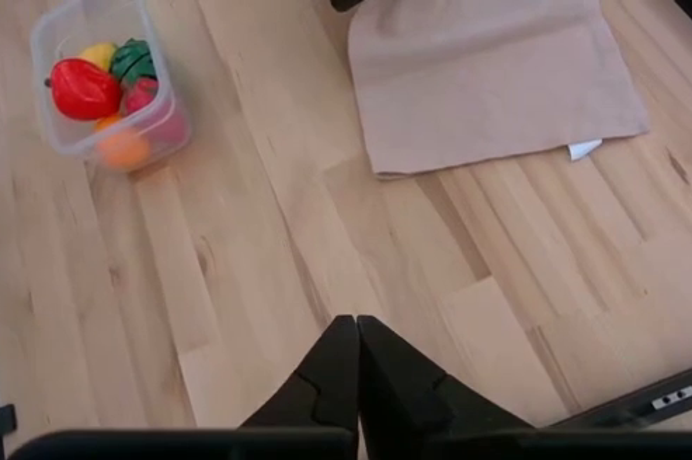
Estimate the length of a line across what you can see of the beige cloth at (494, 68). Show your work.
Physical size ≈ 22.7 cm
Endpoints: (357, 92), (616, 47)
Size in pixels = √((616 − 357)² + (92 − 47)²) = 263 px
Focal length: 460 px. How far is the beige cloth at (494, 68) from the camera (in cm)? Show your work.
Distance from the camera = focal length × physical size / size in pixels = 460 × 22.7 / 263 = 39.7 cm
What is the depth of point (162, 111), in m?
0.395
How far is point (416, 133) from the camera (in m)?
0.411
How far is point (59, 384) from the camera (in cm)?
43.3
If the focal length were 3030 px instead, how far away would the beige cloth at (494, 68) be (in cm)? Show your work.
Distance from the camera = focal length × physical size / size in pixels = 3030 × 22.7 / 263 = 261.5 cm
